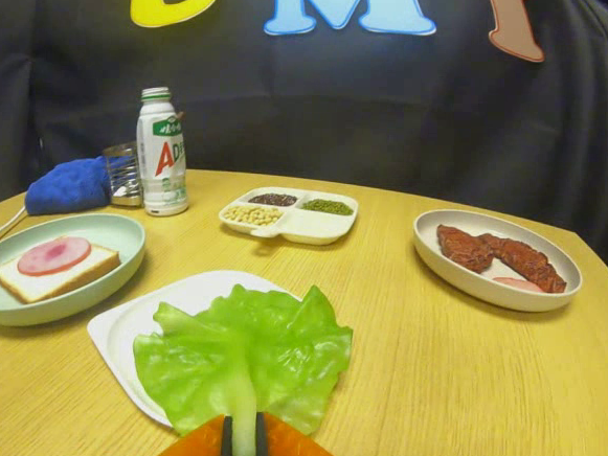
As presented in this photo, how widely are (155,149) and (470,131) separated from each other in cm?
61.5

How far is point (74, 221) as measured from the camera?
1.250 ft

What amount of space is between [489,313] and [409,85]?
585 mm

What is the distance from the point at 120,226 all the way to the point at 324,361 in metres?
0.312

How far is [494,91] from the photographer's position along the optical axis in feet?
1.988

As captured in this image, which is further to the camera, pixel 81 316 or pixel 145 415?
pixel 81 316

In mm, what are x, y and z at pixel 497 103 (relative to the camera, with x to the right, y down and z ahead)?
(433, -332, 616)

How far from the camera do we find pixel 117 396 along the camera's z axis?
0.548 feet

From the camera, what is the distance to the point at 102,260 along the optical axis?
0.969 feet

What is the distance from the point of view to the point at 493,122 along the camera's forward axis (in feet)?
2.075

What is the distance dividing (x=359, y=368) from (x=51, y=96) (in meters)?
1.239

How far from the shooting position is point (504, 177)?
24.82 inches

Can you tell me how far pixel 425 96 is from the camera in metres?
0.661

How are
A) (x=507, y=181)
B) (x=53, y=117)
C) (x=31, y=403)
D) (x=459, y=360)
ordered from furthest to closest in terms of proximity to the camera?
(x=53, y=117) > (x=507, y=181) > (x=459, y=360) > (x=31, y=403)

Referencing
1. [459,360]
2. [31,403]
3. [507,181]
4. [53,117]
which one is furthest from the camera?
[53,117]

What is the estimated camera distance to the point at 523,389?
0.623 feet

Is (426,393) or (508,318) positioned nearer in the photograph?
(426,393)

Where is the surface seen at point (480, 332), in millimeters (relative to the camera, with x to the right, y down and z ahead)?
(158, 94, 257)

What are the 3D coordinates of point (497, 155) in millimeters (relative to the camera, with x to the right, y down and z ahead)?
(414, -193, 633)

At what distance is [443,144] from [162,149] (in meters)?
0.553

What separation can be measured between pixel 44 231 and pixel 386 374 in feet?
1.439

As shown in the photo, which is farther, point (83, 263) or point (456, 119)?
point (456, 119)

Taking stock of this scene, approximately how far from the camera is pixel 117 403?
162 millimetres
